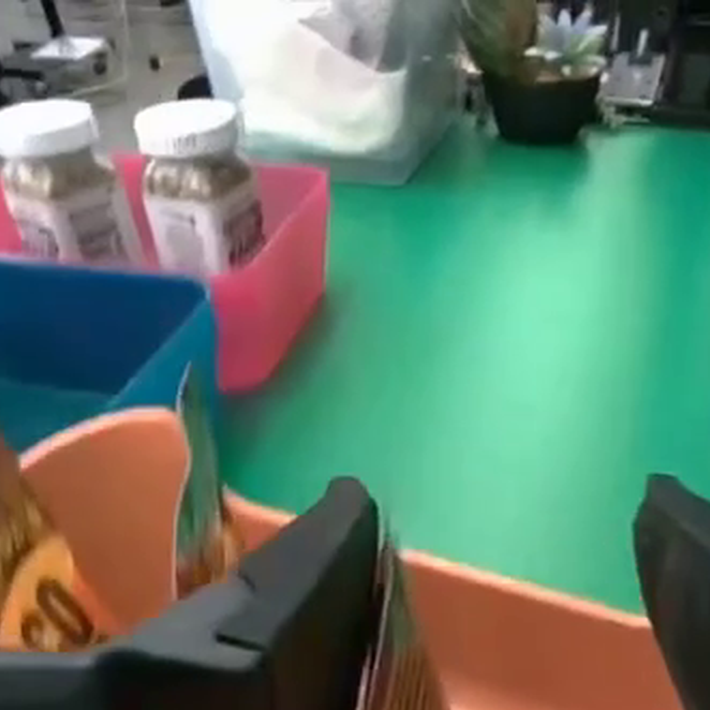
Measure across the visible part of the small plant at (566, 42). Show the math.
Physical span ≈ 5.5 cm
Edges: (537, 41), (604, 45)
Span in the image = √((604 - 537)² + (45 - 41)²) = 67 px
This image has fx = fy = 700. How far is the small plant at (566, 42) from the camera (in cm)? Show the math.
Distance = focal length × physical span / span in the image = 700 × 5.5 / 67 = 57.5 cm
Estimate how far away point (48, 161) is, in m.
0.33
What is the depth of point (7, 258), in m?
0.31
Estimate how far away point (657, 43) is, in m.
0.77
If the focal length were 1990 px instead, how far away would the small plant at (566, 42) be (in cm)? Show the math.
Distance = focal length × physical span / span in the image = 1990 × 5.5 / 67 = 163.4 cm
